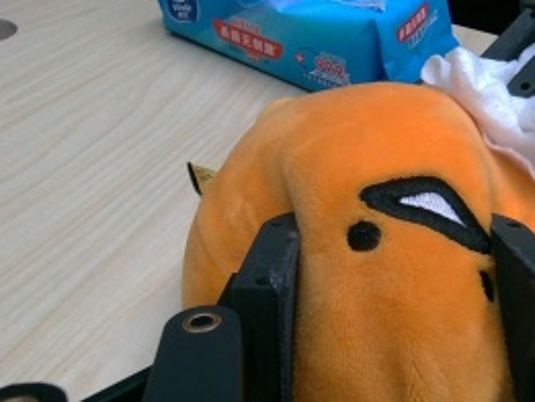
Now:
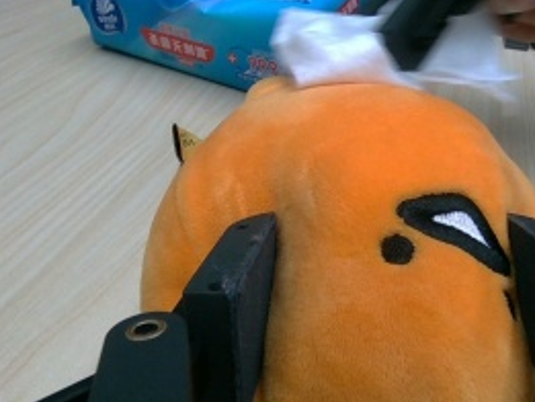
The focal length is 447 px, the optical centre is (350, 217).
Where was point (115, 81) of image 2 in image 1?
[183, 68]
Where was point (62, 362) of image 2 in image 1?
[132, 337]
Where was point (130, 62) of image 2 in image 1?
[197, 51]
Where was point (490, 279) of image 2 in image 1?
moved
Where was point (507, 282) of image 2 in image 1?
moved
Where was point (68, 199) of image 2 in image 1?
[139, 181]
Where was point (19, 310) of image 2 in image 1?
[94, 283]
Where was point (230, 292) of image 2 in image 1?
on the gripper
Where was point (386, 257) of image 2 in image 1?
moved
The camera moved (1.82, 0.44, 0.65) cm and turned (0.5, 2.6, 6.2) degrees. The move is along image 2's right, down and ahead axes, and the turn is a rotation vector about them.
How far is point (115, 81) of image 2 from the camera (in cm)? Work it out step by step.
Match in image 1: (183, 68)
Lens distortion: small
With the camera's turn undone = (183, 68) rotated by (-0.5, -2.6, -6.2) degrees = (145, 90)
Disparity in x = 145 - 115 = 30 px
Pixels from centre = 145 - 350 = -205 px
Depth = (focal length * move right - pixels from centre * move ahead) / disparity = (447 * 1.82 - (-205) * 0.65) / 30 = (813.54 - (-133.25)) / 30 = 946.79 / 30 = 31.6 cm
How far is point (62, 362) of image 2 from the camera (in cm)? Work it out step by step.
Match in image 1: (132, 337)
Lens distortion: small
With the camera's turn undone = (132, 337) rotated by (-0.5, -2.6, -6.2) degrees = (121, 369)
Disparity in x = 121 - 62 = 59 px
Pixels from centre = 121 - 350 = -229 px
Depth = (focal length * move right - pixels from centre * move ahead) / disparity = (447 * 1.82 - (-229) * 0.65) / 59 = (813.54 - (-148.85)) / 59 = 962.39 / 59 = 16.3 cm
